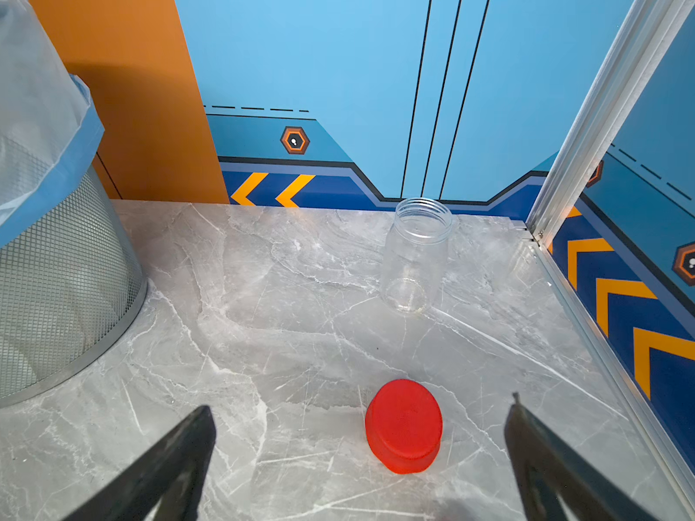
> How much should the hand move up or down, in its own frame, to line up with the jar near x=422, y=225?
2.5 centimeters down
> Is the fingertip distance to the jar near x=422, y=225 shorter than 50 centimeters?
Yes
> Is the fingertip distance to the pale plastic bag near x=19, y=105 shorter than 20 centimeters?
No
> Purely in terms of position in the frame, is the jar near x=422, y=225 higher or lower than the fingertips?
Higher
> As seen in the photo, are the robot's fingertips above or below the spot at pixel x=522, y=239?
Below
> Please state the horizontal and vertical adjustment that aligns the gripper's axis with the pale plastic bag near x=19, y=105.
24.3 centimeters to the left, 8.4 centimeters up
